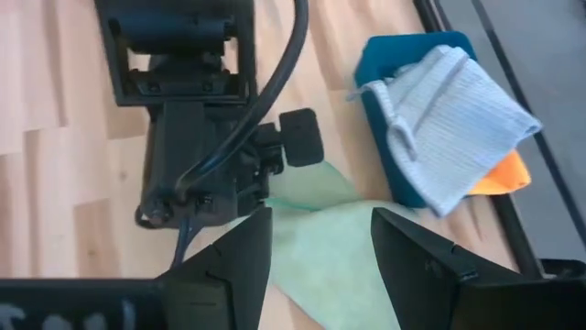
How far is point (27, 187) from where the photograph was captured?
33.5 centimetres

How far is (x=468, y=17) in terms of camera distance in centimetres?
180.3

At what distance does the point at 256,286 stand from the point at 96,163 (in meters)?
0.366

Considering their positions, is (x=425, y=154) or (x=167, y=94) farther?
(x=425, y=154)

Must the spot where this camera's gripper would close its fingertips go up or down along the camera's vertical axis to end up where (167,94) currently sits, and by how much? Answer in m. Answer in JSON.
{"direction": "up", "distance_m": 0.067}

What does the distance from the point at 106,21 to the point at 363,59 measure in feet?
1.164

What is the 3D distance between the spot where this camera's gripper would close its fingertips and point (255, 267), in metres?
0.040

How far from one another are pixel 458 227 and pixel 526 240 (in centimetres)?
10.6

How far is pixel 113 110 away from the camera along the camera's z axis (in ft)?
1.246

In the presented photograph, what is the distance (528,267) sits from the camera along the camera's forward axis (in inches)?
17.28

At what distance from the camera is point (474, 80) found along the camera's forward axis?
0.416m

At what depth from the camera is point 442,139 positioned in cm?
41.7

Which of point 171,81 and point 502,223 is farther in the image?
point 502,223

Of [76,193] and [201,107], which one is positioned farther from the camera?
[76,193]

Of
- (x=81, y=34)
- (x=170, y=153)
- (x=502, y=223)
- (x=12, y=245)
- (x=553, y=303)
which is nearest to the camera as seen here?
(x=553, y=303)

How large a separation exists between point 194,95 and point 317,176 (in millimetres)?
249

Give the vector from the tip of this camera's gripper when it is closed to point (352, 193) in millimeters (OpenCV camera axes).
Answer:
(70, 20, 314)

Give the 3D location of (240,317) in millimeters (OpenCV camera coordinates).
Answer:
(-13, 34, 66)

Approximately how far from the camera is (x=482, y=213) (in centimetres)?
46.4

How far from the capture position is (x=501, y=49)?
5.874 feet

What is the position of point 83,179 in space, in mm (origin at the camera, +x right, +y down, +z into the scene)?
(-256, 15, 350)

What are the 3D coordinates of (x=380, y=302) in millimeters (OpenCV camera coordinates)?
(112, 180, 390)

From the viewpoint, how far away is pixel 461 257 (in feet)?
0.217

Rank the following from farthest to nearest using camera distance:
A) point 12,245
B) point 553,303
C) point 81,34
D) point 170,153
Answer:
point 81,34, point 12,245, point 170,153, point 553,303

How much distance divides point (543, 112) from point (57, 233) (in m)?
2.258

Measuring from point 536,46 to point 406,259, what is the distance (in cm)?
247.4

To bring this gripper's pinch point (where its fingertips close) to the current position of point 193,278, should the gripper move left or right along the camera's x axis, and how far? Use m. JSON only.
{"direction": "left", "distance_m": 0.031}
